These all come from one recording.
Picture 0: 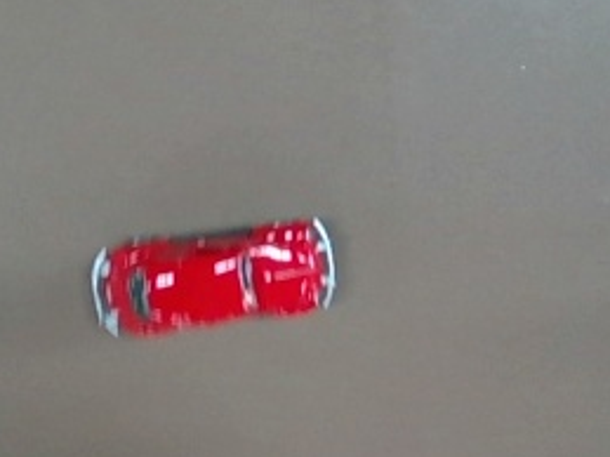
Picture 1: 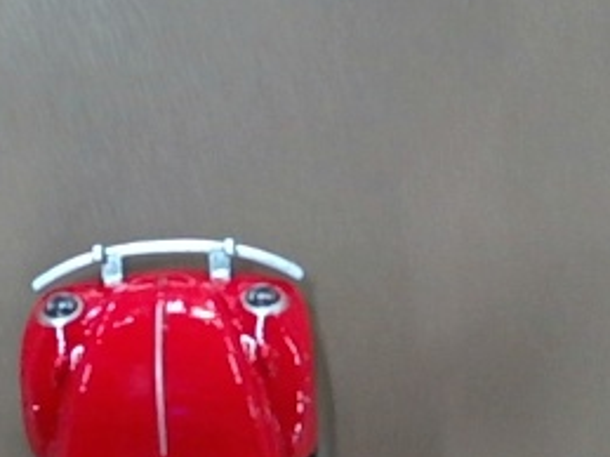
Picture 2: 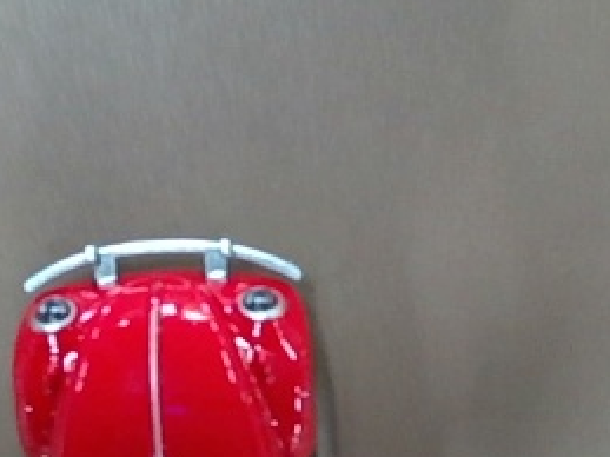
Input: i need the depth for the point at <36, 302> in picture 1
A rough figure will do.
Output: Maybe 140 mm.
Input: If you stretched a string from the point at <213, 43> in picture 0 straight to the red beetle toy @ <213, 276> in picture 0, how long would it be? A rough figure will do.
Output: Straight line: 109 mm.
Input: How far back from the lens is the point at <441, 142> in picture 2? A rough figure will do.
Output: About 146 mm.
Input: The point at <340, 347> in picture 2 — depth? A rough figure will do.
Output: The camera is 148 mm from the point at <340, 347> in picture 2.
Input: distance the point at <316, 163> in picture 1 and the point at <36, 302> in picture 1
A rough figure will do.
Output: Somewhere around 50 mm.
